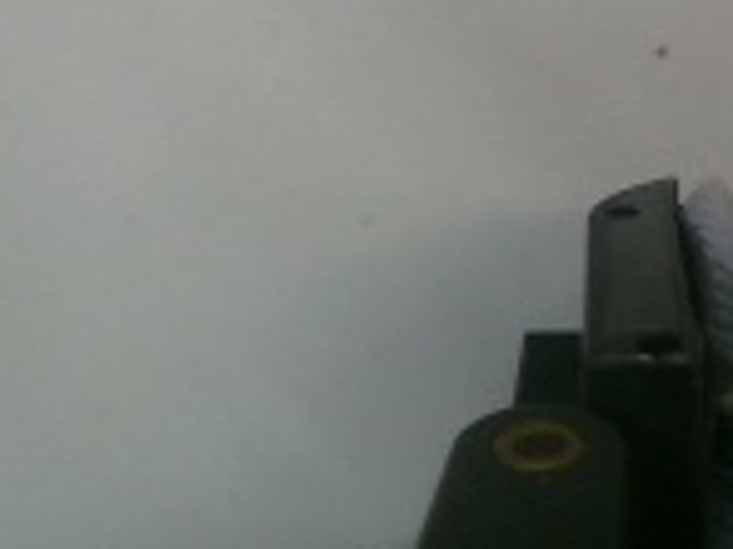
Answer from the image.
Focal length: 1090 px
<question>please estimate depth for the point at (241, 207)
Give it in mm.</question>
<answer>It's 123 mm away.</answer>
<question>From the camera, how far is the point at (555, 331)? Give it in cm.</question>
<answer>Approximately 10.1 cm.</answer>
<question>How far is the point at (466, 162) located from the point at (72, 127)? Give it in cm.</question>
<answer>Estimated: 4.3 cm.</answer>
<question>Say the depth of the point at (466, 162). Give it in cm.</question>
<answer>It's 12.1 cm away.</answer>
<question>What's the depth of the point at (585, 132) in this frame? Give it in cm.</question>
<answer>Roughly 12.0 cm.</answer>
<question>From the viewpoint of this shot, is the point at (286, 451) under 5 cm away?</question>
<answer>No</answer>
